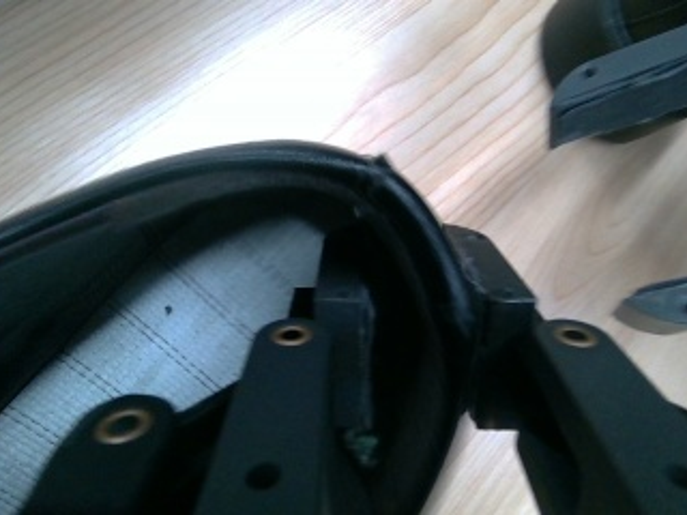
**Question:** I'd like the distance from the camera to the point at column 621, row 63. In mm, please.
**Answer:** ~106 mm.

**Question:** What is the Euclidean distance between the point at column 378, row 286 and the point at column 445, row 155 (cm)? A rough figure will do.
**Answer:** ~12 cm.

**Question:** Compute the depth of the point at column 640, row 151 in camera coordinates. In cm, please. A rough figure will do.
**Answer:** ~23 cm.

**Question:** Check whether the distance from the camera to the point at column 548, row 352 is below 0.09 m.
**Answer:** Yes.

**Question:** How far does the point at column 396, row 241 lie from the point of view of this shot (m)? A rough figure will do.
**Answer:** ~0.08 m.

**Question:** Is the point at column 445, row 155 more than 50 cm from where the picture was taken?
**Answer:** No.

